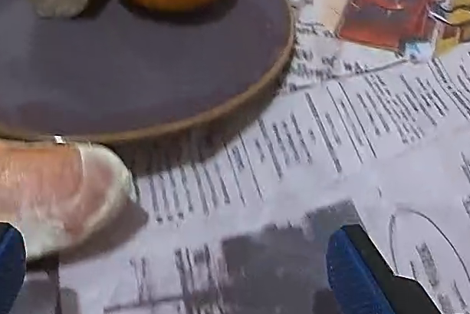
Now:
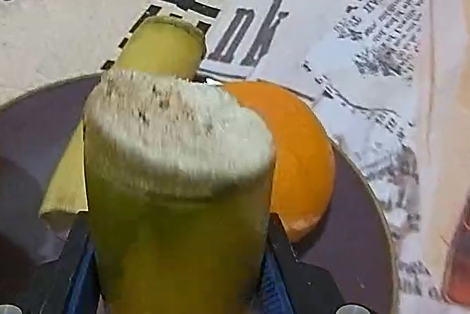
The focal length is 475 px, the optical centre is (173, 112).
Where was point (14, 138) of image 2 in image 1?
out of view
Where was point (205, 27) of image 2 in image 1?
out of view
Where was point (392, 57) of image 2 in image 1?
out of view
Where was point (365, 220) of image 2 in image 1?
out of view
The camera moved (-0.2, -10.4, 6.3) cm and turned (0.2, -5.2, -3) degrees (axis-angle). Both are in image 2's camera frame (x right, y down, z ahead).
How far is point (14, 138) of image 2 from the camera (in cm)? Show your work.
Match in image 1: out of view, so can't triangulate
Estimated depth ≈ 20.6 cm
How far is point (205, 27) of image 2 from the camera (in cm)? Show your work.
Match in image 1: out of view, so can't triangulate
Estimated depth ≈ 26.9 cm
